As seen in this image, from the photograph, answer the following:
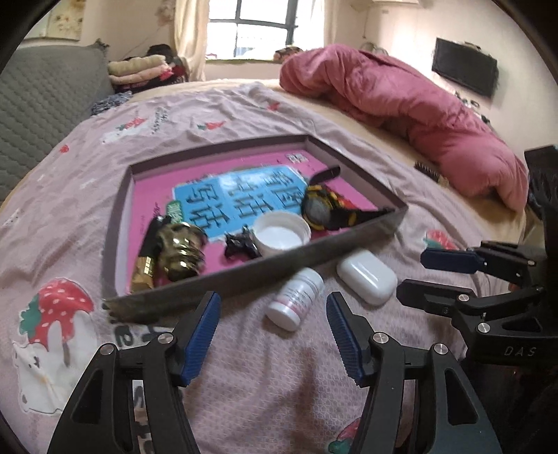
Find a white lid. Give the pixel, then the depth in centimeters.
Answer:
(280,235), 19.7 centimeters

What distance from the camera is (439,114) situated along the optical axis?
0.370 meters

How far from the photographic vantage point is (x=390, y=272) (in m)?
0.181

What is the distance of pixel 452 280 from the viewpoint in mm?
187

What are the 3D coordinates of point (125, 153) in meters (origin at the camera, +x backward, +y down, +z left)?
(-0.336, -0.176, 0.308)

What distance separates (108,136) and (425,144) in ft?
2.977

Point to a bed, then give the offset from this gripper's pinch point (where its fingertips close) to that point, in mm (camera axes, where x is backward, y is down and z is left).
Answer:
(243, 115), offset (-385, -373, 86)

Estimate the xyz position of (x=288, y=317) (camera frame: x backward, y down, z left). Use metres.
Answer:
(-0.143, 0.054, -0.009)

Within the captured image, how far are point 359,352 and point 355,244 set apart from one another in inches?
5.79

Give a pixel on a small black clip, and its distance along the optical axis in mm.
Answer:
(239, 246), 177 mm

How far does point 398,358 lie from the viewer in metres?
0.061

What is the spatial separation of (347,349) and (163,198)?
0.255 metres

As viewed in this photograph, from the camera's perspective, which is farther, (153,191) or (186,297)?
(153,191)

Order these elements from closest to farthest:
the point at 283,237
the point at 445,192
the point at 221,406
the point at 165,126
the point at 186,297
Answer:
the point at 221,406
the point at 186,297
the point at 283,237
the point at 445,192
the point at 165,126

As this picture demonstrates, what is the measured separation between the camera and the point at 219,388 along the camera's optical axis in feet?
0.373

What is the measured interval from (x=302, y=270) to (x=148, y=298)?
0.388 feet

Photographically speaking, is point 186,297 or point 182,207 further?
point 182,207

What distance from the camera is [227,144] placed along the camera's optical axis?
304 mm

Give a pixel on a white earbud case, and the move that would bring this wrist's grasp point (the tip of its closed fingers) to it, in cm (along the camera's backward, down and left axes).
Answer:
(366, 277), offset (-4.5, -0.2, -8.1)

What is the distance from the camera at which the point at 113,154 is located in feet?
1.086

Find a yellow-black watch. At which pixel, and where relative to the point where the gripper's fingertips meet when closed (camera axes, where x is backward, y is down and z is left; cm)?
[322, 209], offset (-6.3, -6.3, -4.3)

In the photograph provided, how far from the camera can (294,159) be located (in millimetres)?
329

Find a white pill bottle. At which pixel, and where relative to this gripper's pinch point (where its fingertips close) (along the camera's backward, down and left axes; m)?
(296, 300), offset (-0.019, 0.008, -0.016)
